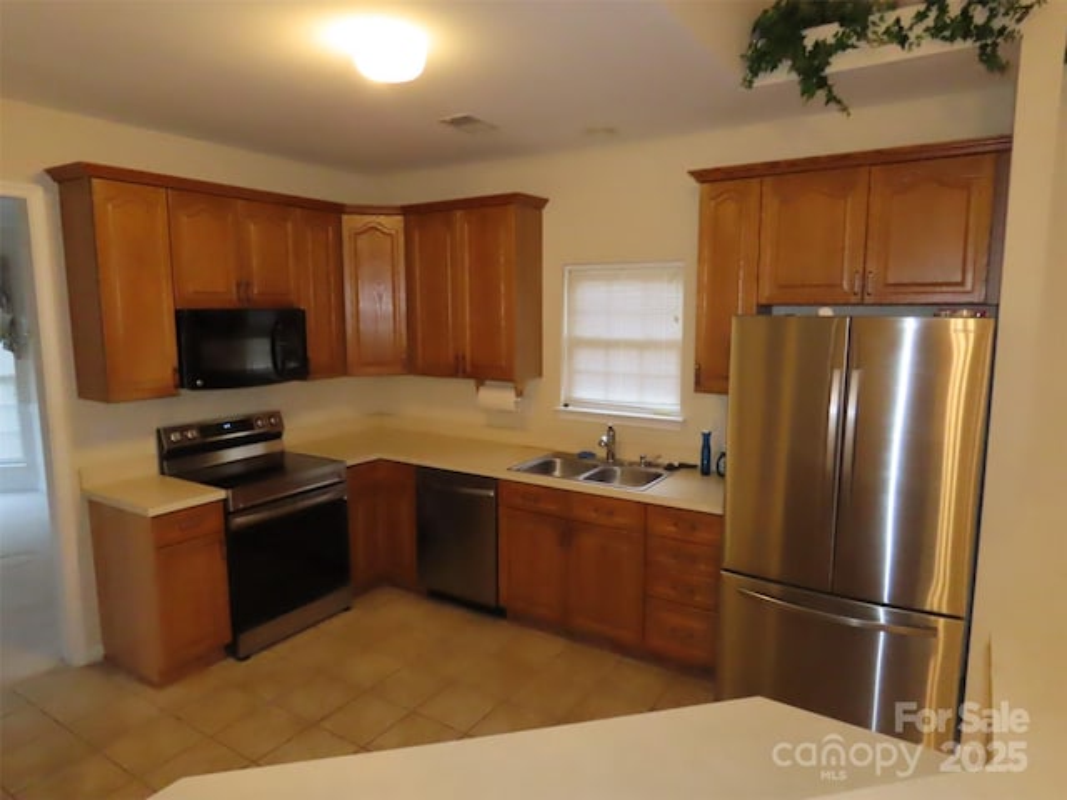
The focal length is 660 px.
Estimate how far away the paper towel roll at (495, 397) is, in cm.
412.9
